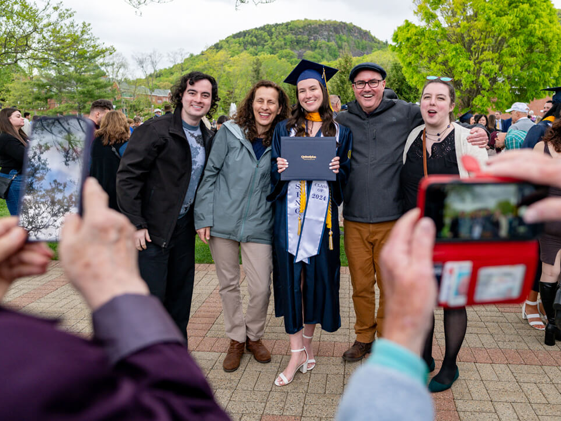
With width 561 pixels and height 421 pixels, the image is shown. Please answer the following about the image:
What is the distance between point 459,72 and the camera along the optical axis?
2389 centimetres

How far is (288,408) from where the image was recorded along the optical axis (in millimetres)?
3133

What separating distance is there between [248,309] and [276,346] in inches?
20.8

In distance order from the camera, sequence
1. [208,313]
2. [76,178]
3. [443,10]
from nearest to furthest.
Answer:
[76,178] < [208,313] < [443,10]

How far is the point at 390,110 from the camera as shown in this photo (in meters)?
3.65

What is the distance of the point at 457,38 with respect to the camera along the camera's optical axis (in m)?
24.7

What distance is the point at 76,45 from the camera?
33.7ft

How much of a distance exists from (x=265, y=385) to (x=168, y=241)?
1.34m

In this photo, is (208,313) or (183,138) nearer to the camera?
(183,138)

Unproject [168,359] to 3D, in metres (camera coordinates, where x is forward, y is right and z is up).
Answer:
(0.78, -0.19, -0.26)

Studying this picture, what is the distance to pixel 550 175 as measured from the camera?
0.77 metres

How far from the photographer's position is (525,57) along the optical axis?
23371mm

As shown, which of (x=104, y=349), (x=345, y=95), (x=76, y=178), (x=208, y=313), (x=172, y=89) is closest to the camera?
(x=104, y=349)

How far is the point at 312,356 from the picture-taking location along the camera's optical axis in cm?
368

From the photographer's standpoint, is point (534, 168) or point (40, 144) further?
point (40, 144)

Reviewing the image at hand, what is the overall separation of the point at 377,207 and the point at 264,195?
0.92 metres

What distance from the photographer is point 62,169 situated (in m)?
1.35

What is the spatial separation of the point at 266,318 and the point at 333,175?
2050 mm

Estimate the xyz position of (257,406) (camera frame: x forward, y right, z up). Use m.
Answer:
(3.17, -0.16, -1.39)

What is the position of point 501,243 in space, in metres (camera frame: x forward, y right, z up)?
(0.92, 0.47, -0.07)

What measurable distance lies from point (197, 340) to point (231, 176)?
1.66 m

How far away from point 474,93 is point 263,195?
2530cm

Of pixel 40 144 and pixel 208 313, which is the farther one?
pixel 208 313
